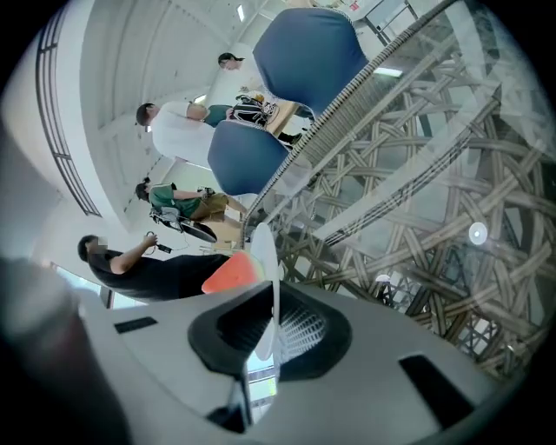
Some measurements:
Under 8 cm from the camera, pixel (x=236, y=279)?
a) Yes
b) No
b

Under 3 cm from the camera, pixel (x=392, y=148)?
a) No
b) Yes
a

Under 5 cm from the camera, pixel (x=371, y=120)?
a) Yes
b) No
b

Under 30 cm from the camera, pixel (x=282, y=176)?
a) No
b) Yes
b

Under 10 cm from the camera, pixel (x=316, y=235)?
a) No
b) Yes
a

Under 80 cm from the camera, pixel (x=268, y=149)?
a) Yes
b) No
a

